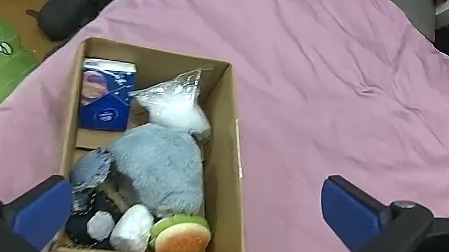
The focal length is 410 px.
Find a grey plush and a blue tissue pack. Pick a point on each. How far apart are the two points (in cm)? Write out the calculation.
Grey plush: at (160, 161), depth ≈ 35.3 cm
Blue tissue pack: at (108, 81), depth ≈ 38.8 cm
Gap across the image ≈ 8.8 cm
Depth gap = 38.8 − 35.3 = 3.5 cm
Distance = √(gap across the image² + depth gap²) = √(8.8² + 3.5²) = 9.5 cm
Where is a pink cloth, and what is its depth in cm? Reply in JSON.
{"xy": [340, 86], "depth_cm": 56.2}
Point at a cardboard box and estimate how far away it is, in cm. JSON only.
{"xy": [221, 163], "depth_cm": 39.1}
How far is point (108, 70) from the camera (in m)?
0.385
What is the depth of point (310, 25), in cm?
61.1
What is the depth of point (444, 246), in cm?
7.5
